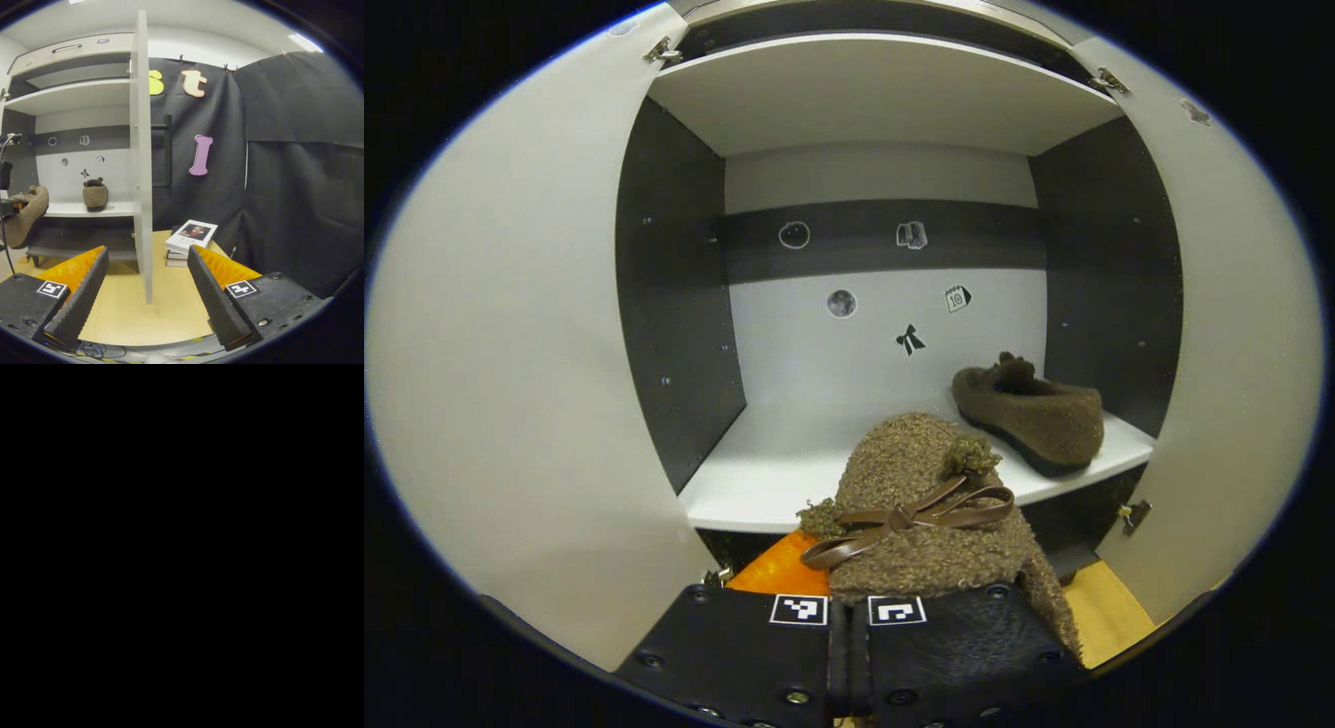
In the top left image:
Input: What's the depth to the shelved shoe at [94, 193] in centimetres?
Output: 43.4cm
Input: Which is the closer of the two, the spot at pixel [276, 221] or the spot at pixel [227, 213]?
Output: The spot at pixel [276, 221]
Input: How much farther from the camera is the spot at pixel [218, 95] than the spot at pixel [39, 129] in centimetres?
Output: 53.0cm
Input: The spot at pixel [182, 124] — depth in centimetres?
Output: 100.9cm
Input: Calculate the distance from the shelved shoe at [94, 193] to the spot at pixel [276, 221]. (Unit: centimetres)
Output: 102.0cm
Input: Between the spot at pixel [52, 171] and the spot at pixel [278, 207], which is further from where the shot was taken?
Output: The spot at pixel [278, 207]
